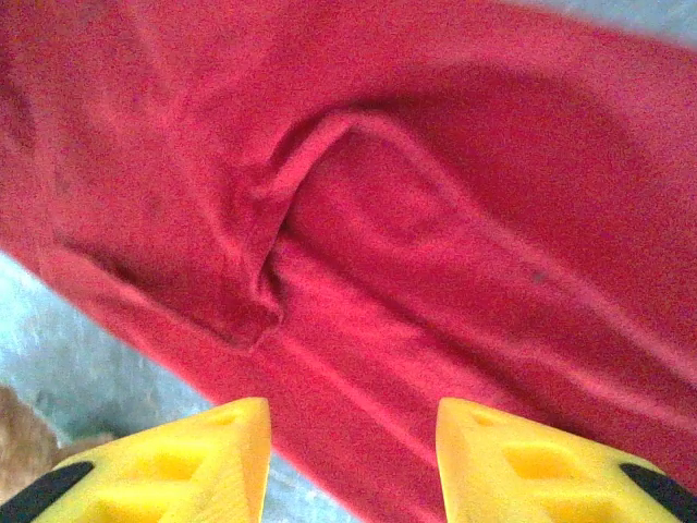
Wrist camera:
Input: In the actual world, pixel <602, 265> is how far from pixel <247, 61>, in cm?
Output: 17.4 cm.
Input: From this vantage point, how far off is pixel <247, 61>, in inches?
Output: 7.8 in.
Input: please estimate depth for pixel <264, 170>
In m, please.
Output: 0.207 m.
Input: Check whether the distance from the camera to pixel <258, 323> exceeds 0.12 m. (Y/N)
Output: Y.
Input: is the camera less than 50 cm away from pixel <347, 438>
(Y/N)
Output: Y.
